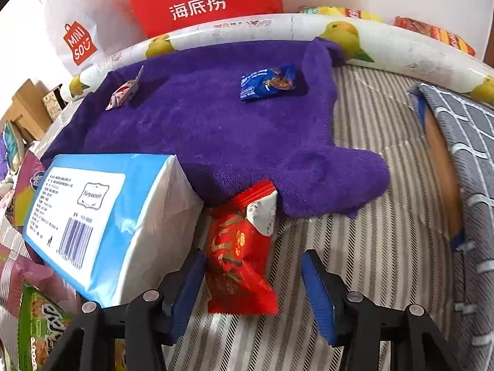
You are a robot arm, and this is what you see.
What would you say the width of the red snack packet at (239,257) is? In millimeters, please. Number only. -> 36
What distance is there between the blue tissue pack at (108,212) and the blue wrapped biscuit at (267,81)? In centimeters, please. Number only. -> 18.1
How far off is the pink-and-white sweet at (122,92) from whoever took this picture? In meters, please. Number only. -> 0.232
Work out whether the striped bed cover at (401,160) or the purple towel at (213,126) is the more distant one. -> purple towel
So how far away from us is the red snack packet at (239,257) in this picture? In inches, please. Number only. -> 4.0
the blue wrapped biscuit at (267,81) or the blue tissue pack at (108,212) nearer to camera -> blue tissue pack
